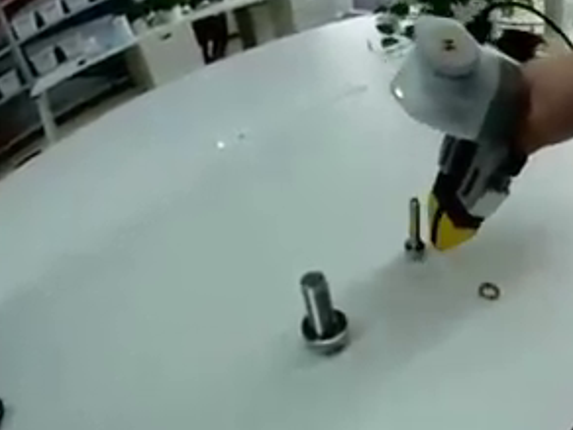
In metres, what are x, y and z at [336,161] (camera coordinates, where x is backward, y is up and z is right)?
(-0.540, 0.071, 0.064)

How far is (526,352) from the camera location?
26.8 cm

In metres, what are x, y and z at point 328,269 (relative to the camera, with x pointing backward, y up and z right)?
(-0.384, -0.051, 0.039)

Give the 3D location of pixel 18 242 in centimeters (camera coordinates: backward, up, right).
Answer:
(-61.2, -2.0, -46.0)

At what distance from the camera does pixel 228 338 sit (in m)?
0.343

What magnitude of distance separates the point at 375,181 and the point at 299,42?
0.853m

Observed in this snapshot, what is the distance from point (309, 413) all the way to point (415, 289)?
143 millimetres

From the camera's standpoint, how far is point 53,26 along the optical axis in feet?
13.551

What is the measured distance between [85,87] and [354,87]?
15.846 feet

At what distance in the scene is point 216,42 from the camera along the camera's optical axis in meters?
3.605

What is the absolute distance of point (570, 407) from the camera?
22.3 centimetres

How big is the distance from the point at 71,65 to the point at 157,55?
2.509ft

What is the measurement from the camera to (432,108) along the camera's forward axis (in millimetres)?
253

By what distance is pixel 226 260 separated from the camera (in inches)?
16.86

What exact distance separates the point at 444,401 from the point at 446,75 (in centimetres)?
21.6

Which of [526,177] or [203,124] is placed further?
[203,124]

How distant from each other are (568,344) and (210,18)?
12.710 ft

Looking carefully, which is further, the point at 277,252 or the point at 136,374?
the point at 277,252

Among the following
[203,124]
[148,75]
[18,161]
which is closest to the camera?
[203,124]

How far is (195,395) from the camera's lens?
0.303 metres

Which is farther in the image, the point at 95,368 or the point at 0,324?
the point at 0,324

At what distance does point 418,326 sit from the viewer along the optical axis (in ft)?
1.021

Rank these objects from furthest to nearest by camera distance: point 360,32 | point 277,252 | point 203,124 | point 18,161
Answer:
point 18,161, point 360,32, point 203,124, point 277,252
